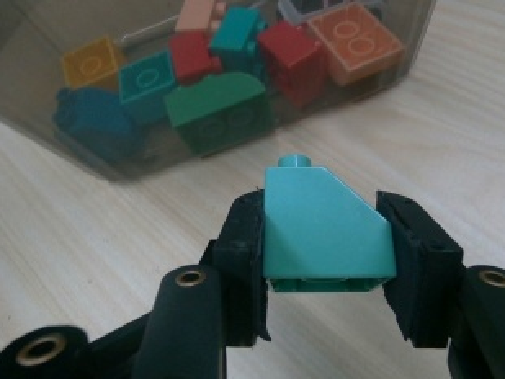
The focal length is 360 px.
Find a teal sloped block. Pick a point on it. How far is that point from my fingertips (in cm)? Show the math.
Where the fingertips would meet: at (319, 223), depth ≈ 11.2 cm
Teal sloped block: at (327, 232), depth ≈ 9.0 cm
Ahead = object depth − fingertip depth = 9.0 − 11.2 = -2.2 cm
Right of the fingertips ≈ 0.0 cm
Down from the fingertips ≈ 0.1 cm
Total distance = √(ahead² + right² + down²) = √((-2.2)² + 0.0² + 0.1²) = 2.2 cm
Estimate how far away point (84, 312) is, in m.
0.169
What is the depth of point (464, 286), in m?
0.069
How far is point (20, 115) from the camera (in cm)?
13.4
